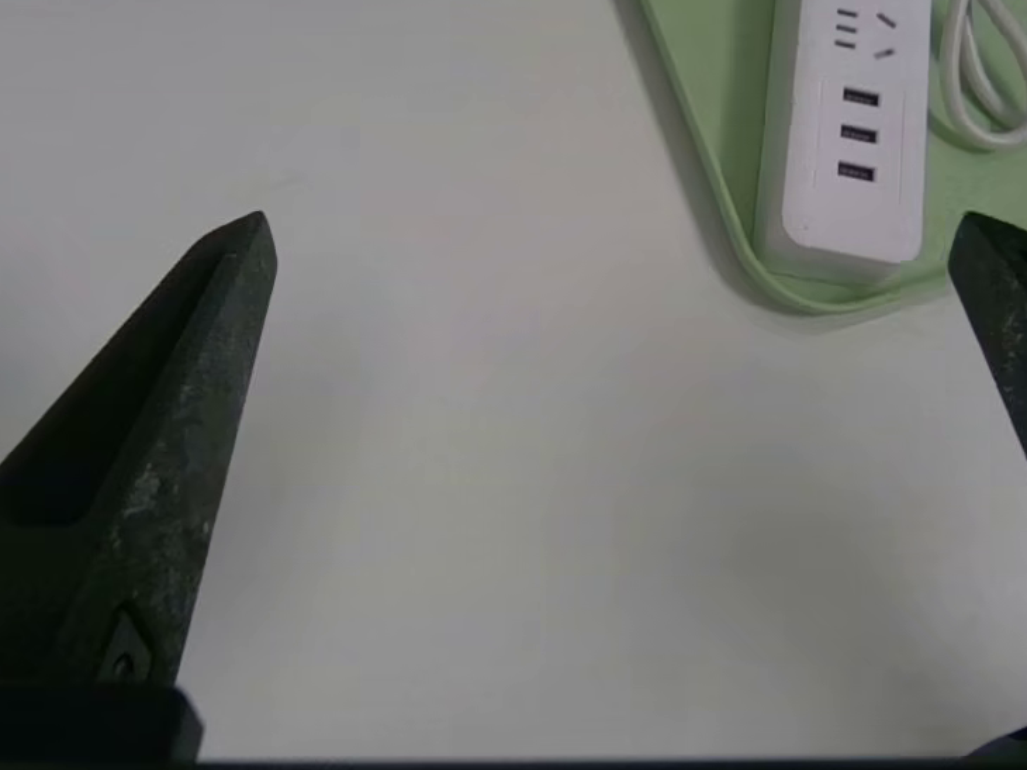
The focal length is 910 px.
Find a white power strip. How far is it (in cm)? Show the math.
Pixel: (843, 156)
Edges: (776, 17), (929, 24)
Apparent span = √((929 - 776)² + (24 - 17)²) = 153 px
Physical span ≈ 5.4 cm
Distance from the camera = focal length · physical span / apparent span = 910 · 5.4 / 153 = 32.1 cm
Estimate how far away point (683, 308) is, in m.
0.321
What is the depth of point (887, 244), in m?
0.298
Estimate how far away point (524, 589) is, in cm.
29.0
